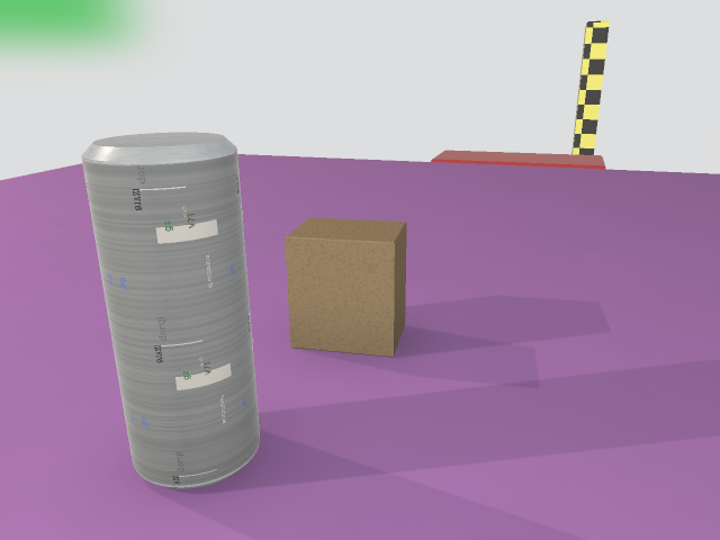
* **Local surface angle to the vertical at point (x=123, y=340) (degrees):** 0 degrees
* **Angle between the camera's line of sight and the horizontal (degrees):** 19 degrees
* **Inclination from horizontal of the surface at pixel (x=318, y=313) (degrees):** 90 degrees
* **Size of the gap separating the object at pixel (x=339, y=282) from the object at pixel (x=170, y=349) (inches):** 3.0 in
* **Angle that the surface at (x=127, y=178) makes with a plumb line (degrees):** 0 degrees
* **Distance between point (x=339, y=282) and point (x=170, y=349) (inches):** 5.2 in
